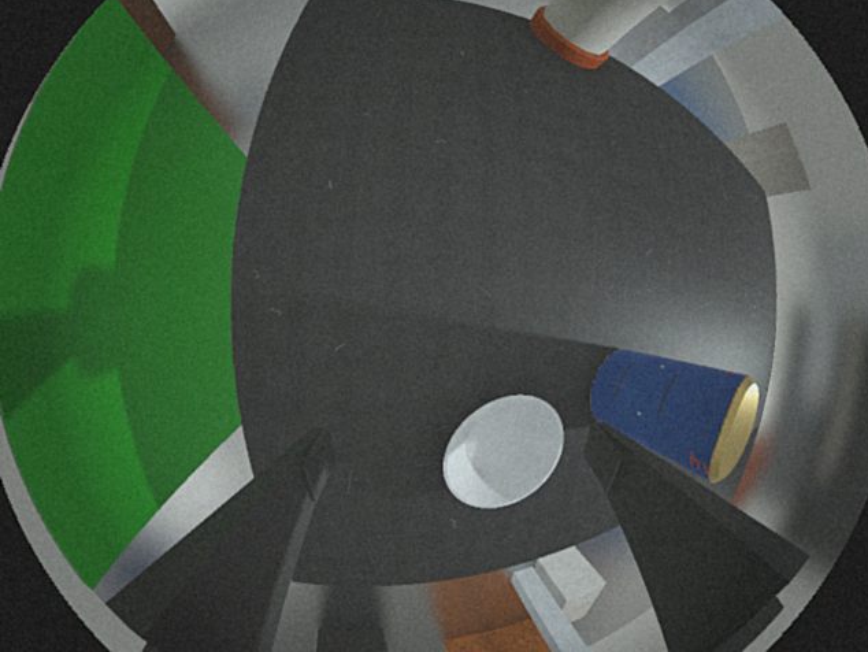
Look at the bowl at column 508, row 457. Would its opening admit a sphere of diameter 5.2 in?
no
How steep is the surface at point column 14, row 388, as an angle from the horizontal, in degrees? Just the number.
90
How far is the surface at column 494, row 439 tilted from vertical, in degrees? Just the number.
90
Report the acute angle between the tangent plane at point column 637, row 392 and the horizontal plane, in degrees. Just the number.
90
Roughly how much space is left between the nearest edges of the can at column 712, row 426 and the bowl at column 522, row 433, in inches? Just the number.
1.6
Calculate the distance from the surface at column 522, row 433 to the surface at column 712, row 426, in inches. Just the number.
5.1
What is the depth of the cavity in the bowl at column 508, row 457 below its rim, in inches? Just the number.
0.8
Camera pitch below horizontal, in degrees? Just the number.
78
